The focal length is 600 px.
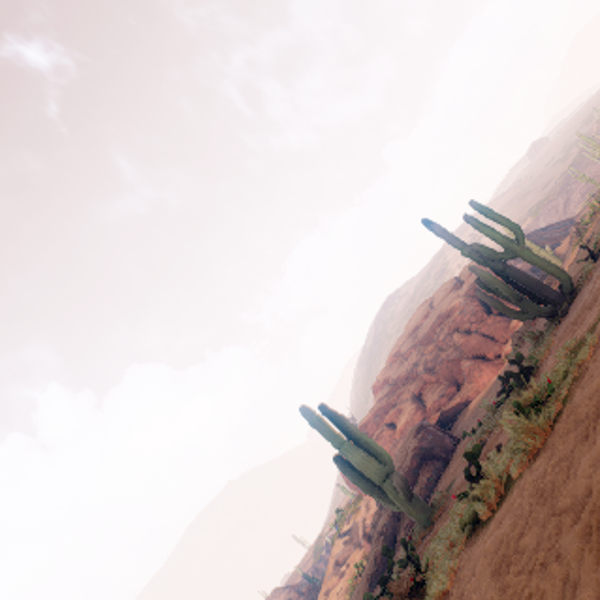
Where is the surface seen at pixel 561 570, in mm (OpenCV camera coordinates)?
(1492, 1493, 3475)

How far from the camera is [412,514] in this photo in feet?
41.6

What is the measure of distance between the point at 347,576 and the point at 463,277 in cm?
1372

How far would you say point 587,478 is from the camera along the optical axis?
13.1 feet

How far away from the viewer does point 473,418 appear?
1985cm

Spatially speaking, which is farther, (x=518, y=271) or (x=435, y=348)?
(x=435, y=348)

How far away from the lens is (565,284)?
12751 mm

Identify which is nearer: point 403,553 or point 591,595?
point 591,595

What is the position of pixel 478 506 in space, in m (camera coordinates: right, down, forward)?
(2.07, 2.28, 7.03)

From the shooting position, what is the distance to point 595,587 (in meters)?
2.91

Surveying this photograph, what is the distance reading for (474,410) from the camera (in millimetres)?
20573

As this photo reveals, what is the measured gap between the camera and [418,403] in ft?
81.9

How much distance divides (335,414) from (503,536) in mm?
8197

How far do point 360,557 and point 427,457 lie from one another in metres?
8.26

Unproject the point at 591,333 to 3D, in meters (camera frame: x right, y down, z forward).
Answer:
(3.69, 0.42, 7.25)

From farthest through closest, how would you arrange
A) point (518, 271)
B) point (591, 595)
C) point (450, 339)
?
1. point (450, 339)
2. point (518, 271)
3. point (591, 595)

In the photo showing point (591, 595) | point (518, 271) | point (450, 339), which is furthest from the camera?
point (450, 339)

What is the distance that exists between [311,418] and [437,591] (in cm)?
670

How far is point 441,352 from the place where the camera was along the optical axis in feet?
82.4

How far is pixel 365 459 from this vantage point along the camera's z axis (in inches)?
515

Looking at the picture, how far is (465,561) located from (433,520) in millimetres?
5769

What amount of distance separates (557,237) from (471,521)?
36.5 m
